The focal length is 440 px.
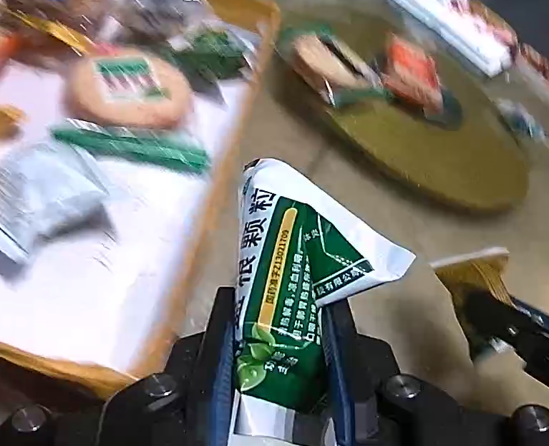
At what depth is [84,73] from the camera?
0.760ft

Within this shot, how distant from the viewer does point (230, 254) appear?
266 millimetres

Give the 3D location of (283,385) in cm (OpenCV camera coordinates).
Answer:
(0.2, 4.0, 10.4)

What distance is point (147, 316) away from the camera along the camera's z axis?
0.181 m

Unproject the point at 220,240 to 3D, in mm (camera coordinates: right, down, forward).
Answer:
(-33, 11, 268)

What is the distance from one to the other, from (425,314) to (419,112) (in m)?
0.227

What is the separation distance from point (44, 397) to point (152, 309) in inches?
2.68

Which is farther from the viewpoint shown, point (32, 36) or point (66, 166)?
point (32, 36)

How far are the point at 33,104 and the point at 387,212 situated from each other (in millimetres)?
268

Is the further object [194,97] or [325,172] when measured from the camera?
[325,172]

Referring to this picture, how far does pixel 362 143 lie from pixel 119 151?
0.682ft

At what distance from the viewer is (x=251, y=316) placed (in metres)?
0.109

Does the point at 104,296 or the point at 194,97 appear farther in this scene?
the point at 194,97

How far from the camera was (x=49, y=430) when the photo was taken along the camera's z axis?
6.9 centimetres

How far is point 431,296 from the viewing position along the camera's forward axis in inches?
12.29

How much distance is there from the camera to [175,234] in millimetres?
211

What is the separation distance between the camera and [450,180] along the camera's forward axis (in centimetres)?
37.9
